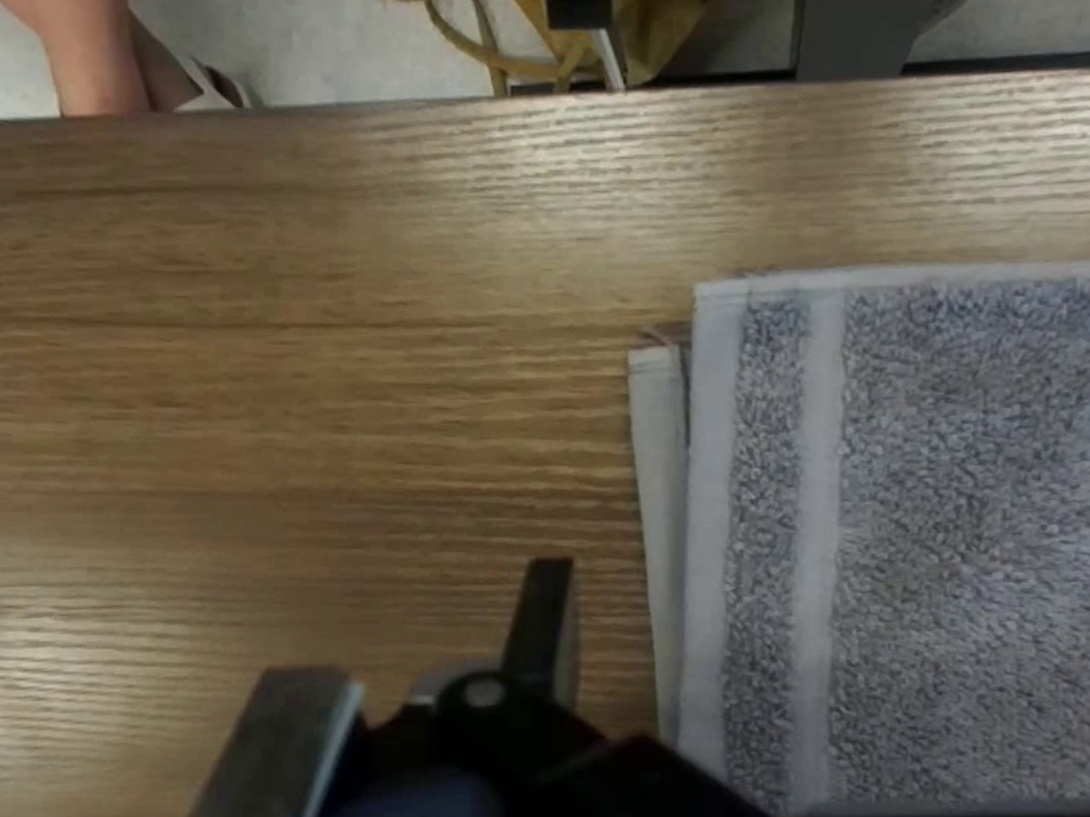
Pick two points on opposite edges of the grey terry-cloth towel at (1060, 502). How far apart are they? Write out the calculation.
Actual span ~ 13.8 cm
Opposite edges: (1051, 799), (1069, 264)
Span in pixels = sqrt((1069 - 1051)**2 + (799 - 264)**2) = 535 px
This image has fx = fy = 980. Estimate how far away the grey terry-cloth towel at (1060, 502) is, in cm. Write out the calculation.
Distance from the camera = focal length * actual span / span in pixels = 980 * 13.8 / 535 = 25.3 cm
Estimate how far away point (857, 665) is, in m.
0.26
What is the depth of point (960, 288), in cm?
25.2
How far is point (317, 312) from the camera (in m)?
0.29
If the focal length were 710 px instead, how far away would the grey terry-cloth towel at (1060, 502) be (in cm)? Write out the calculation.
Distance from the camera = focal length * actual span / span in pixels = 710 * 13.8 / 535 = 18.3 cm
